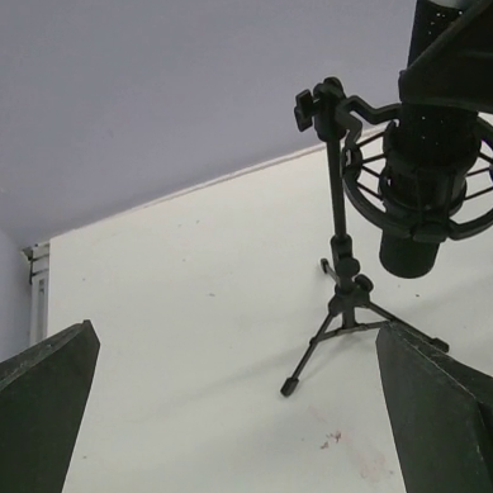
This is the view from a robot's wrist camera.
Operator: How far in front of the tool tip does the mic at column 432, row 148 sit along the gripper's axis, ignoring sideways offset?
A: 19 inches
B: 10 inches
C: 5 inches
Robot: C
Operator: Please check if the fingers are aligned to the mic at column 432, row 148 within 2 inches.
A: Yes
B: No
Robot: B
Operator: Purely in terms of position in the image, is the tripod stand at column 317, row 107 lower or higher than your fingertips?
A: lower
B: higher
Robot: B
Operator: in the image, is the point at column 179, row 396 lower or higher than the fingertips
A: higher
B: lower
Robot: B
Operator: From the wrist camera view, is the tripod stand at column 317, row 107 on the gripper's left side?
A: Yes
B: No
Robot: B
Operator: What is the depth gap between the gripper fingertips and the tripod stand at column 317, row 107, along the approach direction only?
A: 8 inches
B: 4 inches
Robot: A
